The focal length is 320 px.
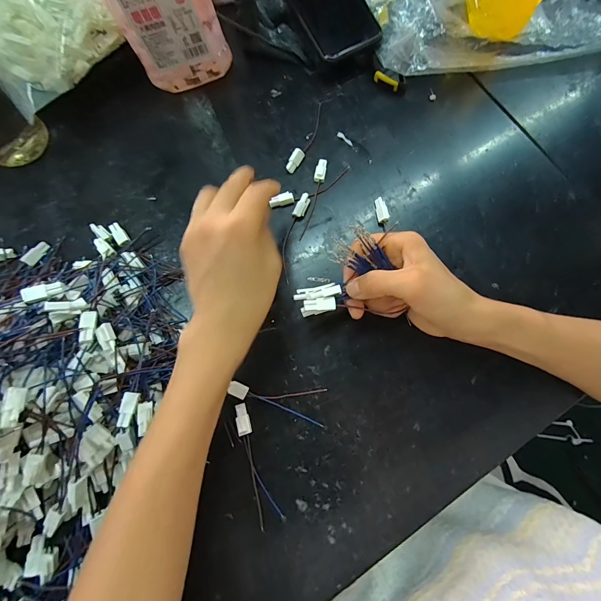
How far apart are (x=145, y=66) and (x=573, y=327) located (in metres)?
0.480

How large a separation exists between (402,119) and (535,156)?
5.93 inches

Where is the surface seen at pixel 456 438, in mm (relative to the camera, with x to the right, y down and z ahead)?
(136, 117, 276)

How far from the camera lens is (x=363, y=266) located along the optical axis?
0.821 ft

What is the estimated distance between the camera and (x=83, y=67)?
1.084 ft

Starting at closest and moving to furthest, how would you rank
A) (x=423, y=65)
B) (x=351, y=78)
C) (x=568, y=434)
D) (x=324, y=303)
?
(x=324, y=303) < (x=423, y=65) < (x=351, y=78) < (x=568, y=434)

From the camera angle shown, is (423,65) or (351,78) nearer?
(423,65)

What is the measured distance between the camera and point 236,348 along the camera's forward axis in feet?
0.733

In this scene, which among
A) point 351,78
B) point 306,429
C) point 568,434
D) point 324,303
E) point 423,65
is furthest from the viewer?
point 568,434

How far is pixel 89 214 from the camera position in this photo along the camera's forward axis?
0.344 m

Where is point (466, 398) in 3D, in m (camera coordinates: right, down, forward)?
(0.149, 0.086, 0.281)

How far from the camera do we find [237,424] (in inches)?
11.46

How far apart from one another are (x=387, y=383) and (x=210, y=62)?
398mm

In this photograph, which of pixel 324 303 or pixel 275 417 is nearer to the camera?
pixel 324 303

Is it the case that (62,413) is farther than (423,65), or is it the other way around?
(423,65)

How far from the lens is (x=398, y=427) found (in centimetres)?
28.1

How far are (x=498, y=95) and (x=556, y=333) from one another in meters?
0.285

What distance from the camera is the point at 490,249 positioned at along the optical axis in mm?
301

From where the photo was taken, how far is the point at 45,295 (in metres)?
0.266

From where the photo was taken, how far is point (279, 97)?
35.3 centimetres

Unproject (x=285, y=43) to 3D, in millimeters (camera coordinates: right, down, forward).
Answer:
(-17, -302, 350)

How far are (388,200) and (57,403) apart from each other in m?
0.331

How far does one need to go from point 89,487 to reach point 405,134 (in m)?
0.435
